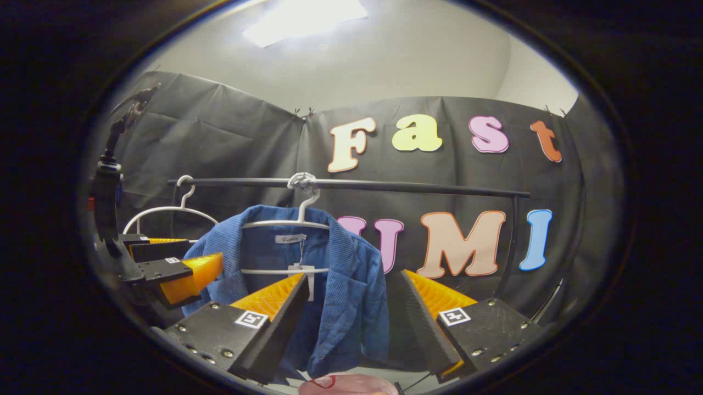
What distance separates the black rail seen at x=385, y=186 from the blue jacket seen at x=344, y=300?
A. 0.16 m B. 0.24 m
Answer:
B
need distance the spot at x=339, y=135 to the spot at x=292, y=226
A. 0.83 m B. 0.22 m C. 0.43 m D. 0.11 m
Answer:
A
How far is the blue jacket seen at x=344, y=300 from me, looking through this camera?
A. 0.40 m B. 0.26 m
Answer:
B
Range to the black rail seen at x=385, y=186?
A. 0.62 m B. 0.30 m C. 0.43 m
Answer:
B
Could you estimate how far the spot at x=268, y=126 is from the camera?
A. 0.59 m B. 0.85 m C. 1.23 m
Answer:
B
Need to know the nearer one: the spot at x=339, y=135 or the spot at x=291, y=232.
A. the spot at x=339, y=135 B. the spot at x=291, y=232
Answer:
B
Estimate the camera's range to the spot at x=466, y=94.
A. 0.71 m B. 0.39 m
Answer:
A
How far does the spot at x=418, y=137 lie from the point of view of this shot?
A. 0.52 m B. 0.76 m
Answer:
B
